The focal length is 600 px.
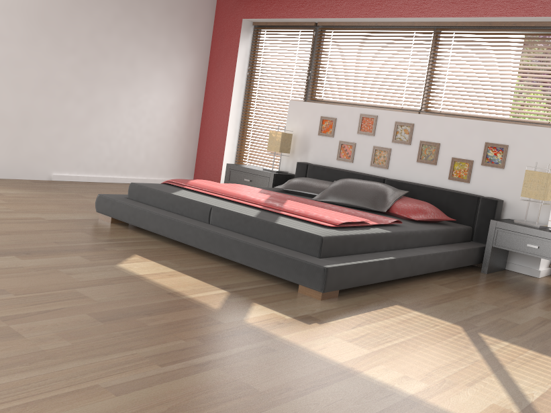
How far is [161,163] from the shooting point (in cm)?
724

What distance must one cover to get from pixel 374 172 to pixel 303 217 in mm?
2144

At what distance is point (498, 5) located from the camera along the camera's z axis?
5.05 meters

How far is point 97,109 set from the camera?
647cm

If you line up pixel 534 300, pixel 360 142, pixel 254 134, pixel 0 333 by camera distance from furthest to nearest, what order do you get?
1. pixel 254 134
2. pixel 360 142
3. pixel 534 300
4. pixel 0 333

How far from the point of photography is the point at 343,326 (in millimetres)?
2790

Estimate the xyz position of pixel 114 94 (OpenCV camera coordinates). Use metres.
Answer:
(-1.76, -1.23, 6.58)

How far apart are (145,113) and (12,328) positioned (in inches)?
196

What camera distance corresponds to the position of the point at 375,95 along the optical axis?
6.06 metres

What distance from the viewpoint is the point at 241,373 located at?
6.88 feet

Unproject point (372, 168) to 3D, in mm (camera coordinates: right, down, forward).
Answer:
(950, -367, 5774)

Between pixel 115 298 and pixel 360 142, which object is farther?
pixel 360 142

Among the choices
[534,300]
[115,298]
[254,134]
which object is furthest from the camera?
[254,134]

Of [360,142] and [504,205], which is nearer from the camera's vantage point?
[504,205]

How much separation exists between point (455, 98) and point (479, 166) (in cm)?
80

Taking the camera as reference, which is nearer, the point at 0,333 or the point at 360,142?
the point at 0,333

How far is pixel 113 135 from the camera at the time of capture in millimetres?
6673

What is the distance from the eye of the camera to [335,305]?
3.11 m

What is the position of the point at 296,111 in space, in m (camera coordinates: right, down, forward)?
(0.23, -1.02, 6.41)

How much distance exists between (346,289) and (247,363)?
1.40 meters

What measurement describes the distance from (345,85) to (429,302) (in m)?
3.42

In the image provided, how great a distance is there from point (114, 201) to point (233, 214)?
1.08 m

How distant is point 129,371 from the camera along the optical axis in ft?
6.56
